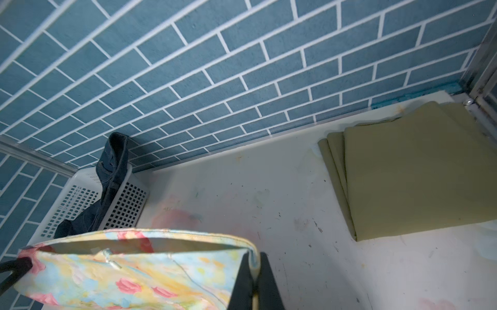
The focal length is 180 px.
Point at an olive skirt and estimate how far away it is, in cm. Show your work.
Pixel: (416, 171)
Endpoints: (403, 114), (420, 231)
Span in pixels = √((420 − 403)² + (231 − 114)²) = 118 px
Real span ≈ 19.9 cm
Depth = focal length × real span / span in pixels = 180 × 19.9 / 118 = 30.4 cm
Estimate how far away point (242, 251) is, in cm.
9.7
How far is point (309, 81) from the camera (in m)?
0.374
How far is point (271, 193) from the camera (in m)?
0.398
